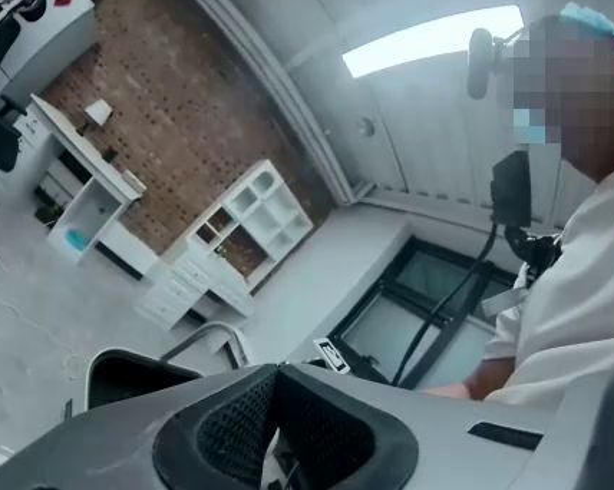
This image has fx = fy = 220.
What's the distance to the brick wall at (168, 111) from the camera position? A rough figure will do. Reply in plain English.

The image puts the brick wall at (168, 111) at a depth of 1.7 m.

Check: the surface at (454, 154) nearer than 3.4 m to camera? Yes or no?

Yes

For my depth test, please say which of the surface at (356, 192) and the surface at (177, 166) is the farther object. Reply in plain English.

Between the surface at (356, 192) and the surface at (177, 166), the object deeper in the scene is the surface at (356, 192).

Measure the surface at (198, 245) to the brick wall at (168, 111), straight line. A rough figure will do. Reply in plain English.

The distance from the surface at (198, 245) to the brick wall at (168, 111) is 1.4 m.

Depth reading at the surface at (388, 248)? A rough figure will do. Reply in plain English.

From the lens, the surface at (388, 248) is about 2.3 m away.

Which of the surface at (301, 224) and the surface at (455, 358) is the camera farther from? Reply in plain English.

Checking the surface at (301, 224) against the surface at (455, 358), the farther from the camera turns out to be the surface at (301, 224).

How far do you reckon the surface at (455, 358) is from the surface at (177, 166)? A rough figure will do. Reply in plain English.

Measured point to point, the surface at (455, 358) and the surface at (177, 166) are 3.1 m apart.

